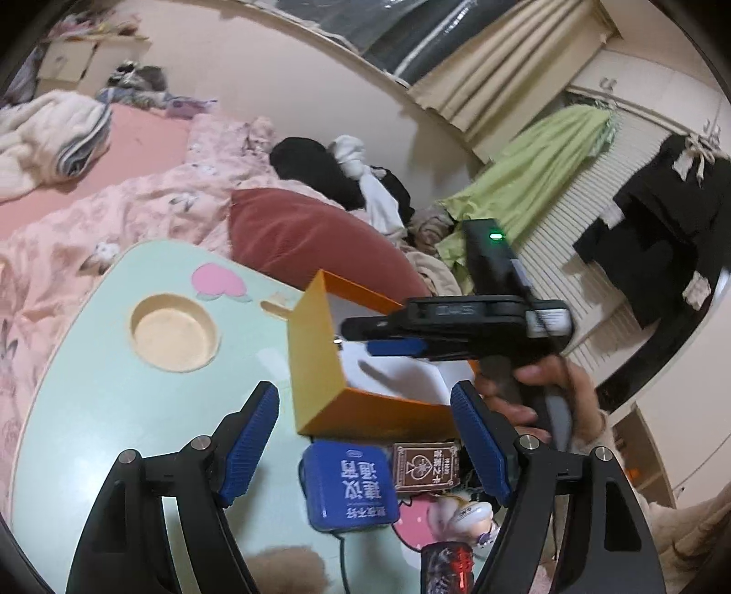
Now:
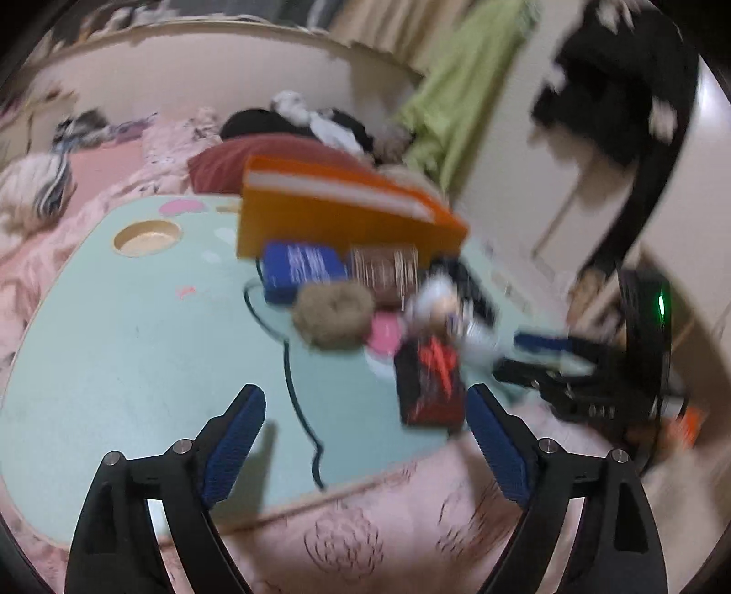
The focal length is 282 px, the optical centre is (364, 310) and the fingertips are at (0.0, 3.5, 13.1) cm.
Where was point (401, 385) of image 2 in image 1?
[425, 578]
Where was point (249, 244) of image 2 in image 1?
[305, 419]
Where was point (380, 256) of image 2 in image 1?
[423, 452]
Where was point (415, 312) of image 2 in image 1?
[452, 524]
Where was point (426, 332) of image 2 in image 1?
[456, 537]
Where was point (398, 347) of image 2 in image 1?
[427, 540]
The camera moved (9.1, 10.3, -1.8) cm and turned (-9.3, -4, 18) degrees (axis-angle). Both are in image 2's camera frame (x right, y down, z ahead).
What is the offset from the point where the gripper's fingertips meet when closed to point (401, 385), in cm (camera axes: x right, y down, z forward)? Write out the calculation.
Same point in image 1: (425, 578)
Lens distortion: too large to triangulate
Depth: about 17.2 cm
Right of the camera = (x - centre x) * depth / focal length = (401 - 364) * 17.2 / 282 = 2.3 cm
Down from the camera = (y - centre y) * depth / focal length = (385 - 310) * 17.2 / 282 = 4.6 cm
Offset = (right, down, depth) - fingertips = (2.3, 4.6, 17.2) - (0.0, 3.5, 13.1) = (2.3, 1.1, 4.1) cm
Between the fingers? no
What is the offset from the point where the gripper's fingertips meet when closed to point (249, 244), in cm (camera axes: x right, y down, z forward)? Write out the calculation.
Same point in image 1: (305, 419)
Lens distortion: too large to triangulate
Depth: about 22.6 cm
Right of the camera: about -10.0 cm
Down from the camera: about -5.7 cm
Offset = (right, down, depth) - fingertips = (-10.0, -5.7, 22.6) - (0.0, 3.5, 13.1) = (-10.0, -9.2, 9.5) cm
Between the fingers? no
